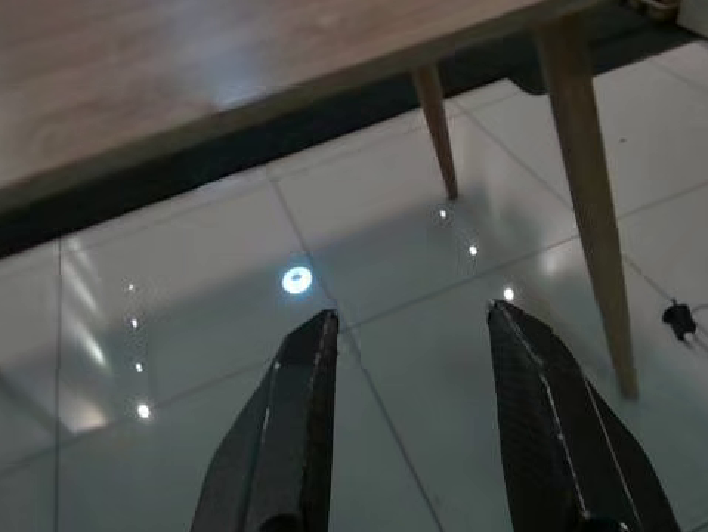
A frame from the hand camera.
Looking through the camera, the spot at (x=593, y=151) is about 0.635 m away.
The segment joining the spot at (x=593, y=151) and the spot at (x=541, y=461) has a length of 0.620 m.
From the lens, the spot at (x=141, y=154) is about 0.324 m away.
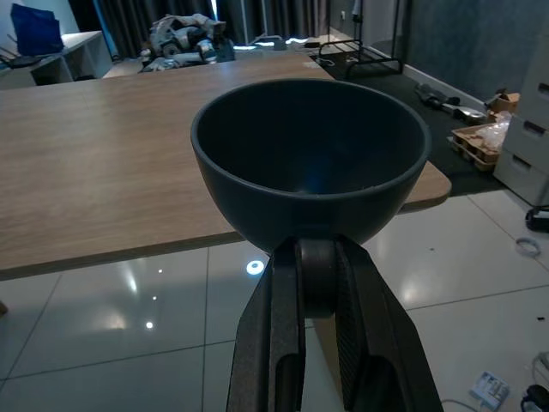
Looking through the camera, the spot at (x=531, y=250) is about 1.105 m away.
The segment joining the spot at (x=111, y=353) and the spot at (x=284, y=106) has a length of 0.994 m.
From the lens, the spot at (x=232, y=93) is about 0.145 m away.
